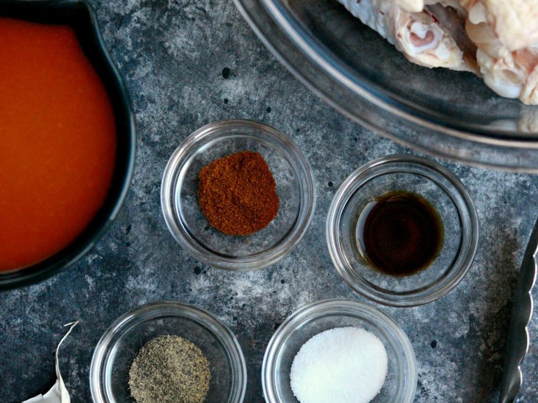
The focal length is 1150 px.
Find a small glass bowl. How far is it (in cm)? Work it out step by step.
Position in the image: (433, 193)
Edges: (341, 183), (463, 276)
Size in pixels = √((463 - 341)² + (276 - 183)²) = 153 px
Actual size ≈ 6.3 cm
Distance from the camera = focal length · actual size / size in pixels = 1150 · 6.3 / 153 = 47.4 cm
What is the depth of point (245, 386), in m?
0.469
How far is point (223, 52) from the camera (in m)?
0.464
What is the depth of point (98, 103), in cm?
43.6
